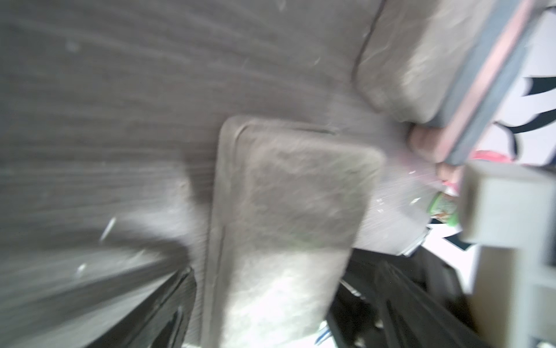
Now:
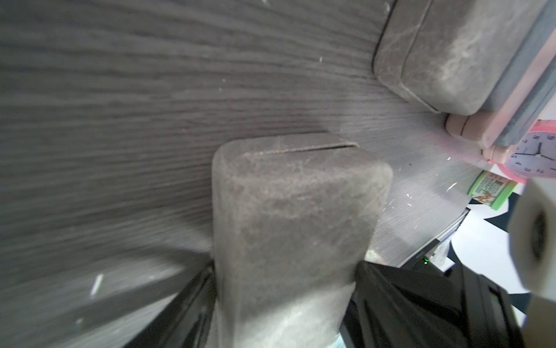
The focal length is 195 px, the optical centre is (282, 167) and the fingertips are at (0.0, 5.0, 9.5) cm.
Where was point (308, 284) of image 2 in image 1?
[300, 248]
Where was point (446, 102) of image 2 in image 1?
[406, 107]
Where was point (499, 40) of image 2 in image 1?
[441, 65]
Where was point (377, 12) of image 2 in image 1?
[357, 36]
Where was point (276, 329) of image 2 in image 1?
[267, 288]
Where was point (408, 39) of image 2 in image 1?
[379, 56]
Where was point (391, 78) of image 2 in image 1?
[367, 85]
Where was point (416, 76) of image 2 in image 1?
[385, 82]
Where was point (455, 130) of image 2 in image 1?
[415, 144]
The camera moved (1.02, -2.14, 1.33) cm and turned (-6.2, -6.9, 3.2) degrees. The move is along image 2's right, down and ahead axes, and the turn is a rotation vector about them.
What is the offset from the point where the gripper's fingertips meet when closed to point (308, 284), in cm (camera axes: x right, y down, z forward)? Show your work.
Same point in image 1: (300, 248)
Lens distortion: small
Without the rotation = (300, 248) rotated by (6.2, 6.9, -3.2) degrees = (327, 224)
Parallax in y = 224 − 284 = -60 px
Pixels from centre = 224 − 167 = 57 px
Depth = (focal length × move down − pixels from centre × move ahead) ÷ parallax = (195 × (-2.14) − 57 × 1.33) ÷ (-60) = (-417.3 − 75.81) ÷ (-60) = -493.11 ÷ (-60) = 8.2 cm
Right of the camera ≈ 1.1 cm
Down from the camera ≈ 4.6 cm
From the fingertips = (right, down, depth) − fingertips = (1.1, 4.6, 8.2) − (0.0, 5.0, 9.5) = (1.1, -0.4, -1.3) cm
Is that point where the fingertips would close? yes
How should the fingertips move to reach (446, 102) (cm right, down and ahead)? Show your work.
Same point in image 1: (406, 107)
Lens distortion: small
Without the rotation = (406, 107) rotated by (6.2, 6.9, -3.2) degrees = (444, 67)
Parallax in y = 67 − 102 = -35 px
Pixels from centre = 67 − 167 = -100 px
Depth = (focal length × move down − pixels from centre × move ahead) ÷ parallax = (195 × (-2.14) − (-100) × 1.33) ÷ (-35) = (-417.3 − (-133)) ÷ (-35) = -284.3 ÷ (-35) = 8.1 cm
Right of the camera ≈ 6.9 cm
Down from the camera ≈ -2.5 cm
From the fingertips = (right, down, depth) − fingertips = (6.9, -2.5, 8.1) − (0.0, 5.0, 9.5) = (6.9, -7.5, -1.4) cm
Is that point where the fingertips would close? no
